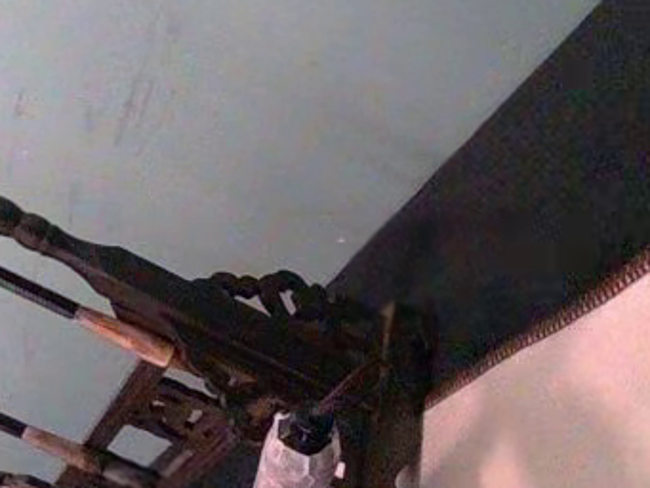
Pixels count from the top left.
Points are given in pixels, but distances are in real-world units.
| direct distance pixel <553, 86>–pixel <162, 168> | 22.4 centimetres |
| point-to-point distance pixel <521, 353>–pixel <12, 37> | 30.6 centimetres |
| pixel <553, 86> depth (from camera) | 33.2 centimetres |
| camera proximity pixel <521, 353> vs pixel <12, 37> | Pixel <521, 353> |
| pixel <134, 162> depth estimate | 44.8 centimetres |
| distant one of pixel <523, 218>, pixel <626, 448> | Pixel <523, 218> |
